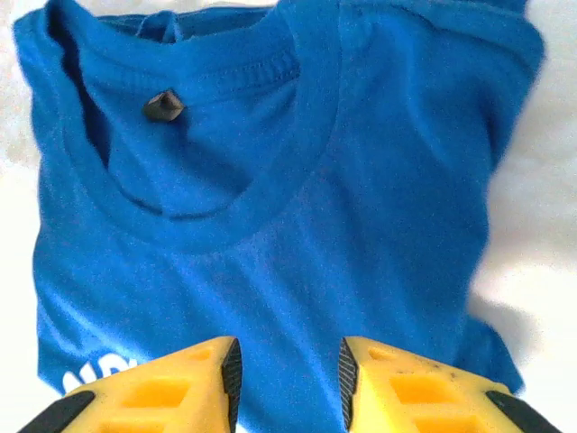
From where the picture was taken, the spot at pixel (48, 121) is about 8.0 in away.
Relative to the camera, the spot at pixel (77, 89) sits at a depth of 7.3 in.
The camera's distance to the spot at pixel (245, 83) comes out to 5.7 in.
The depth of the spot at pixel (306, 333) is 5.5 in.
The distance between the lens and the spot at pixel (43, 343) is 9.1 in.
Checking the spot at pixel (152, 50) against the spot at pixel (491, 390), the farther from the camera turns out to be the spot at pixel (152, 50).
